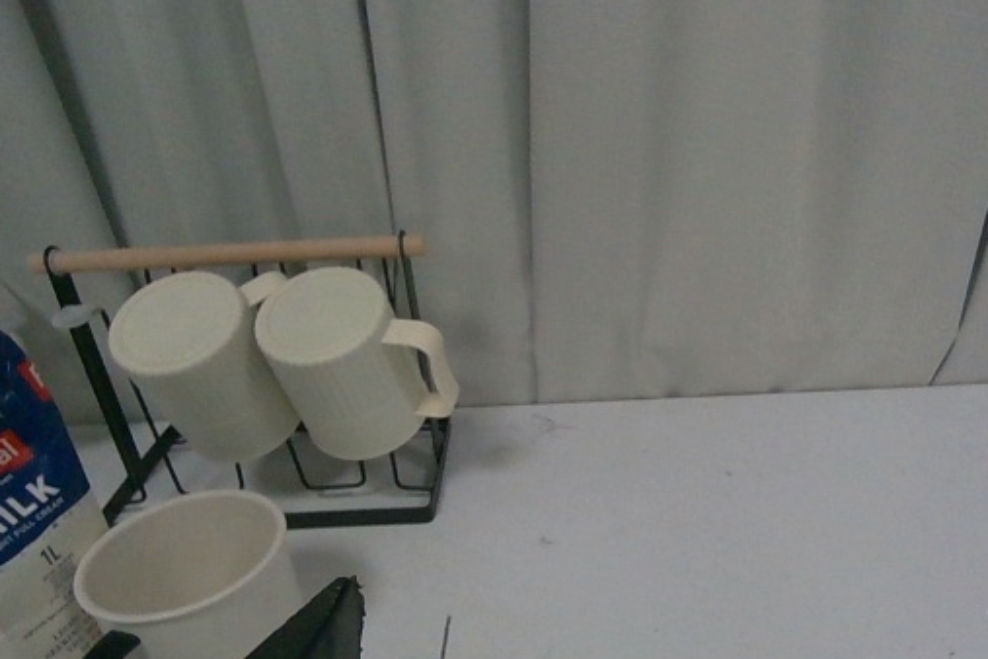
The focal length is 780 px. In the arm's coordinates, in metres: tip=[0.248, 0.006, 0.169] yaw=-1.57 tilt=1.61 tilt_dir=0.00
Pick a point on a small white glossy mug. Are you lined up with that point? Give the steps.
Small white glossy mug: pixel (191, 578)
Going straight down, the gripper lands: below the image
Error right in the image ≈ -0.229 m
Error up in the image ≈ 0.251 m
Image right, in the arm's axes = (cos(yaw), sin(yaw)) = (cos(-1.57), sin(-1.57)) = (0.001, -1.000)
Image up, in the arm's axes = (-sin(yaw), cos(yaw)) = (1.000, 0.001)
Move = error right * image right + error up * image up = -0.229 * (0.001, -1.000) + 0.251 * (1.000, 0.001) = (0.251, 0.229) m
Goal = tip + move = (0.248, 0.006) + (0.251, 0.229) = (0.499, 0.235) m
Length of the move = sqrt(0.251^2 + 0.229^2) = 0.340 m
Lined up (within 0.02 m)? 0.340 >= 0.02, so no
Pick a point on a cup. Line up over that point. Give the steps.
Cup: pixel (332, 338)
Going straight down, the gripper lands: below the image
Error right in the image ≈ -0.150 m
Error up in the image ≈ 0.316 m
Image right, in the arm's axes = (cos(yaw), sin(yaw)) = (cos(-1.57), sin(-1.57)) = (0.001, -1.000)
Image up, in the arm's axes = (-sin(yaw), cos(yaw)) = (1.000, 0.001)
Move = error right * image right + error up * image up = -0.150 * (0.001, -1.000) + 0.316 * (1.000, 0.001) = (0.316, 0.150) m
Goal = tip + move = (0.248, 0.006) + (0.316, 0.150) = (0.564, 0.156) m
Length of the move = sqrt(0.316^2 + 0.150^2) = 0.350 m
Lined up to begin with (within 0.02 m)? 0.350 >= 0.02, so no
